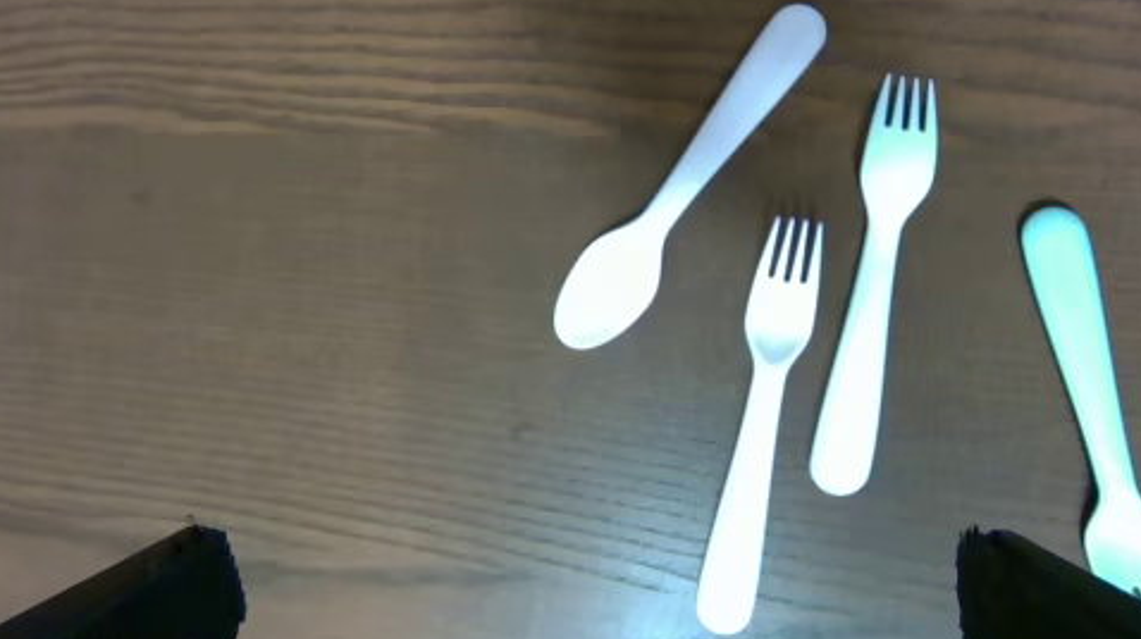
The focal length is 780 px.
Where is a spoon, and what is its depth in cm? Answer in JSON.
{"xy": [617, 270], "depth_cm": 30.9}
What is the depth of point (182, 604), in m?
0.085
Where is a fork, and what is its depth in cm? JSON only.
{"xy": [786, 284], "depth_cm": 29.8}
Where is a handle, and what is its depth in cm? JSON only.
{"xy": [734, 551], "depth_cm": 30.0}
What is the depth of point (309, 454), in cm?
33.4
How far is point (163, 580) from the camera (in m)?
0.082
